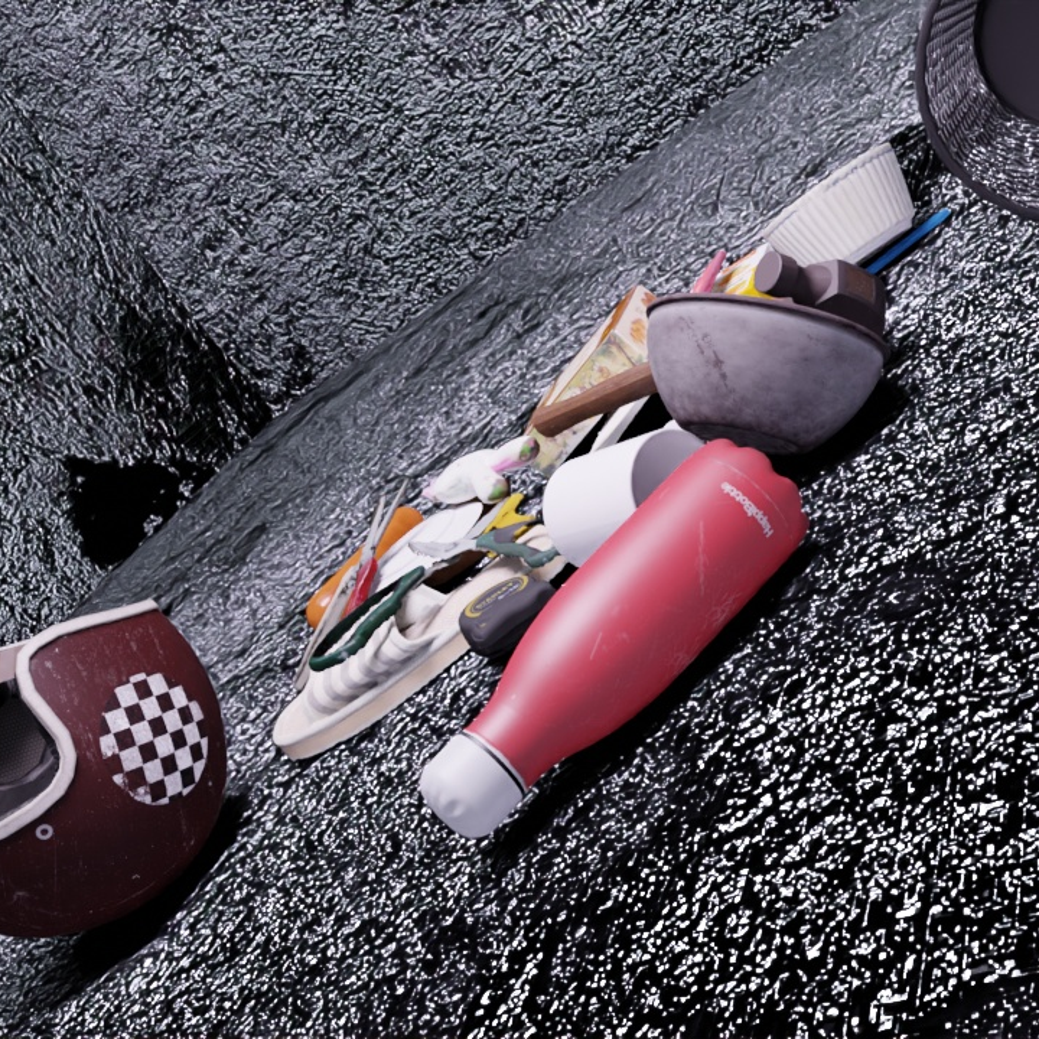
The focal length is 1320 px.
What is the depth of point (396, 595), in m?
0.899
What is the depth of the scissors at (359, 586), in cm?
109.6
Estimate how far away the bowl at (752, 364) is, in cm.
78.5
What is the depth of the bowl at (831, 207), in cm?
102.2
